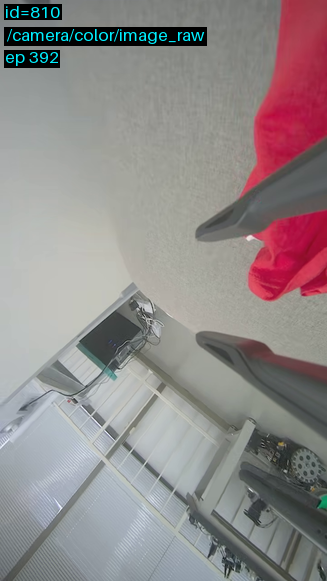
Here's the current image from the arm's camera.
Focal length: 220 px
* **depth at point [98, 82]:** 22.4 centimeters.
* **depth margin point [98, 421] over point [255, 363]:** 238.4 centimeters.
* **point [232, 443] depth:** 229.6 centimeters.
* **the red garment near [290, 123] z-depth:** 11.5 centimeters.
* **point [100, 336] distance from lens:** 200.0 centimeters.
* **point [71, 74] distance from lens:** 24.7 centimeters.
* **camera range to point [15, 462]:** 214.4 centimeters.
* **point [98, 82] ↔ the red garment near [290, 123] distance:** 22.1 centimeters.
